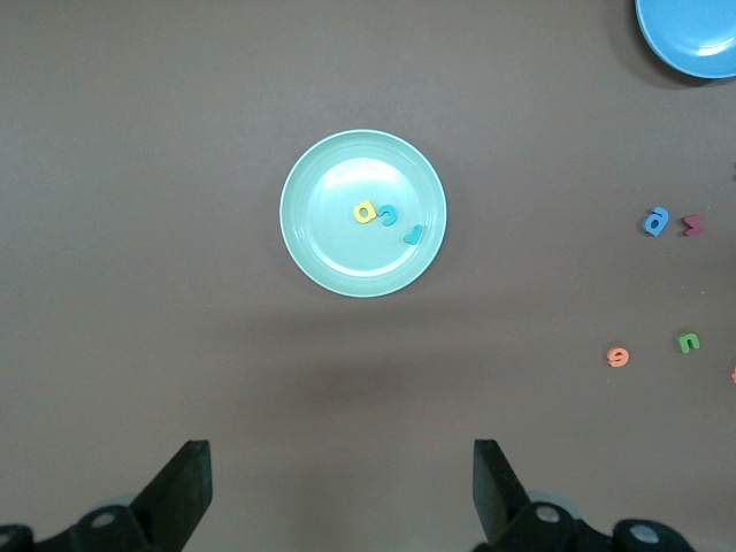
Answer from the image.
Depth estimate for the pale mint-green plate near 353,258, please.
The camera is 55.5 centimetres from the pale mint-green plate near 353,258.
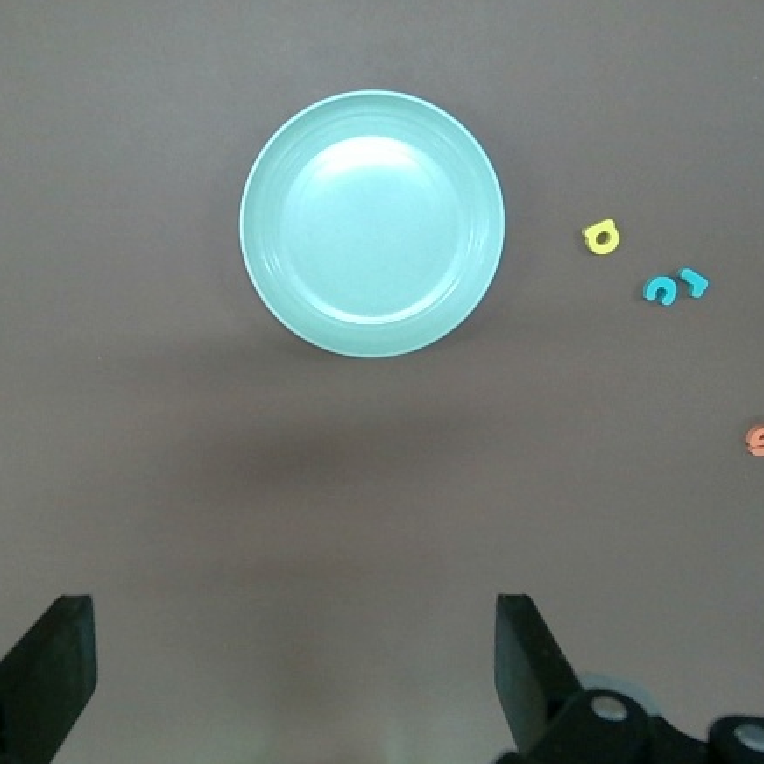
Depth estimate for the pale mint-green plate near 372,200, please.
The camera is 52.1 centimetres from the pale mint-green plate near 372,200.
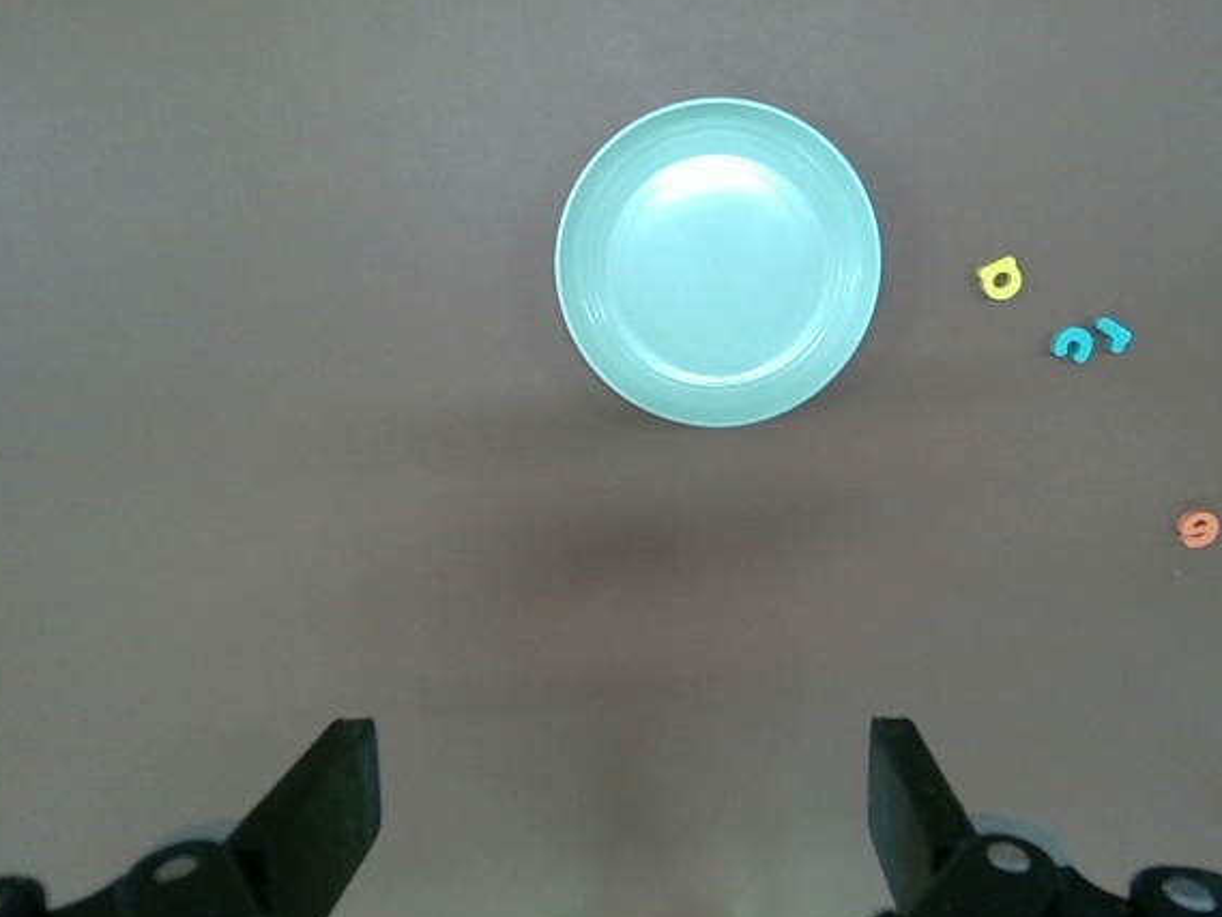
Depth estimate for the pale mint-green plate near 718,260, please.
The camera is 52.3 centimetres from the pale mint-green plate near 718,260.
